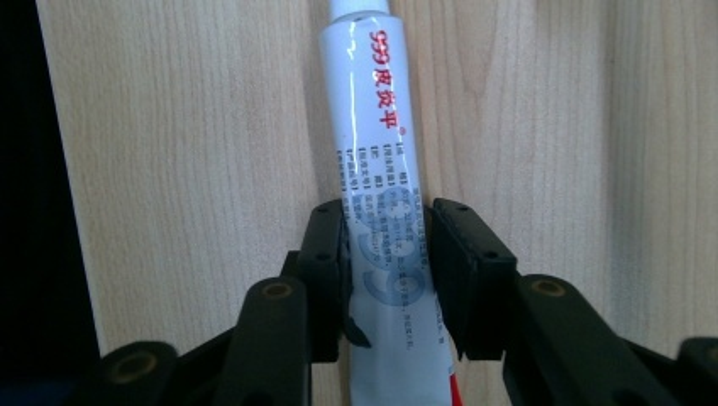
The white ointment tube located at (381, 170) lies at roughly 0.076 metres from the camera.
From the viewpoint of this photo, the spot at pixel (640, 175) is 0.108 metres away.
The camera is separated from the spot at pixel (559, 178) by 0.108 metres.
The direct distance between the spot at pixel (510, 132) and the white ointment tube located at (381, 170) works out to 0.051 metres.
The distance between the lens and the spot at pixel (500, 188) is 0.108 metres.
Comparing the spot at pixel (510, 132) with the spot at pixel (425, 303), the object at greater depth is the spot at pixel (510, 132).
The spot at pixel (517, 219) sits 0.109 metres from the camera.
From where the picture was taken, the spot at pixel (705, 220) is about 0.109 metres away.
